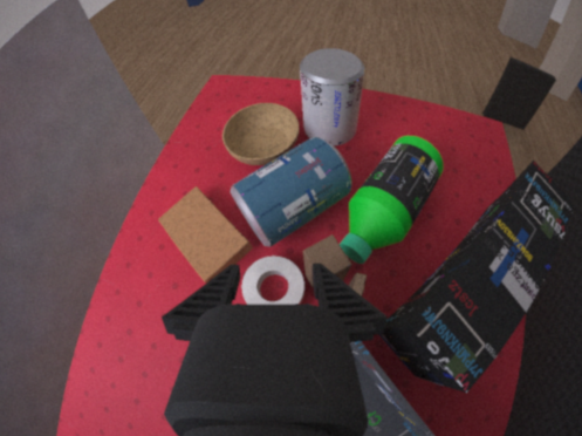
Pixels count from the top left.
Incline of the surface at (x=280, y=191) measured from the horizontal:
20 degrees
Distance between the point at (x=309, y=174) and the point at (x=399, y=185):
87 mm
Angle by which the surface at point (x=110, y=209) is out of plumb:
0 degrees
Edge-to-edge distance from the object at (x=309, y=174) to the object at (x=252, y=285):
10 mm
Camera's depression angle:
65 degrees
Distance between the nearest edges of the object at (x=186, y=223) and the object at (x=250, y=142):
58 mm
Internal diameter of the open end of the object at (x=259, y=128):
96 mm
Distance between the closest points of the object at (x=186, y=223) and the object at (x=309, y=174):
12 mm
